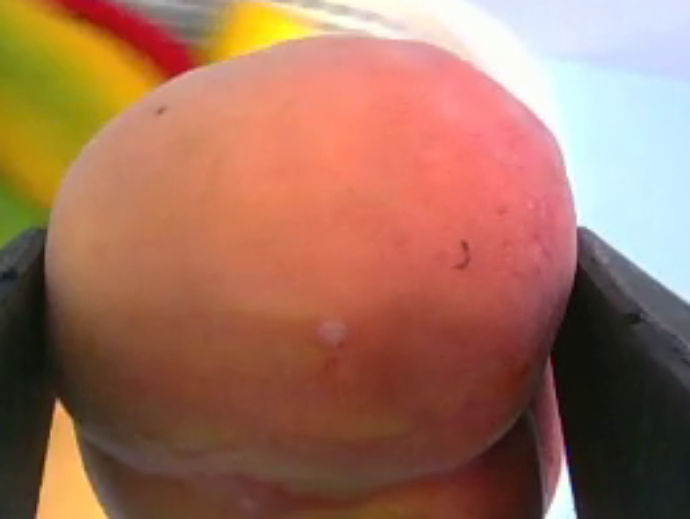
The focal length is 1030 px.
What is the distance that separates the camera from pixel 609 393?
120 millimetres

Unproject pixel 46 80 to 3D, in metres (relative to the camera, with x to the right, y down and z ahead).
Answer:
(-0.099, -0.059, 0.332)

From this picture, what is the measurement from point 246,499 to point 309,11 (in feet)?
1.025

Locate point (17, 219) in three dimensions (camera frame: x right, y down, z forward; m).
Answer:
(-0.107, -0.013, 0.333)

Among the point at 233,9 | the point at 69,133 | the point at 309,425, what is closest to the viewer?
the point at 309,425

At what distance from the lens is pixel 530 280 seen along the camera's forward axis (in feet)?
0.372

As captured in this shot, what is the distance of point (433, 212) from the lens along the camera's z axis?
0.108m

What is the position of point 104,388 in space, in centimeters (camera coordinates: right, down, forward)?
(-2.7, 1.4, 11.5)

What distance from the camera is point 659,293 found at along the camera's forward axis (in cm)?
11.9

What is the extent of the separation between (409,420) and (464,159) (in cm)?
2.8

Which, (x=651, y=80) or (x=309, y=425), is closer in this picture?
(x=309, y=425)

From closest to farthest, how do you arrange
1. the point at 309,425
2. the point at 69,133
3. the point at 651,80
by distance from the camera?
1. the point at 309,425
2. the point at 69,133
3. the point at 651,80

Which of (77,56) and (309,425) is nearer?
(309,425)

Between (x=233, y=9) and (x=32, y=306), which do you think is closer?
(x=32, y=306)

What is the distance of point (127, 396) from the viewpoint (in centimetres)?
11.3

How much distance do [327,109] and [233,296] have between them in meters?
0.023

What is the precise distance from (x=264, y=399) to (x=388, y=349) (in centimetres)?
1.3

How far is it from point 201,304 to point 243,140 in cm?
1.8

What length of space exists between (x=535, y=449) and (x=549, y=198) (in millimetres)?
31

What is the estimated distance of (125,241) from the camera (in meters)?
0.113

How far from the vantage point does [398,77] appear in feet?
0.382

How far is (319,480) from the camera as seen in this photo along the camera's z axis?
112 millimetres

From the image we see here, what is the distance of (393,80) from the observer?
116 millimetres
